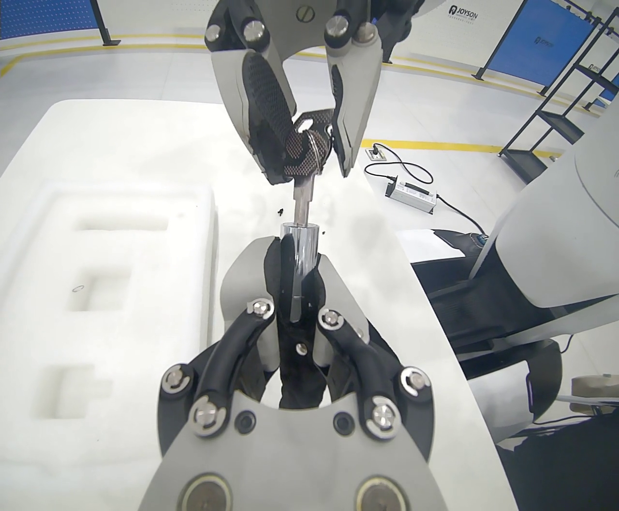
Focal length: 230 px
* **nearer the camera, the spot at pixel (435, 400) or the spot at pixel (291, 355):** the spot at pixel (291, 355)
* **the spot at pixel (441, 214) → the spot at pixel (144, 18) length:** 3.2 m
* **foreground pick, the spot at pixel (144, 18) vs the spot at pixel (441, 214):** the spot at pixel (441, 214)
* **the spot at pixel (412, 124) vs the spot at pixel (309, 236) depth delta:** 1.8 m
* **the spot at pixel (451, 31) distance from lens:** 2.6 m
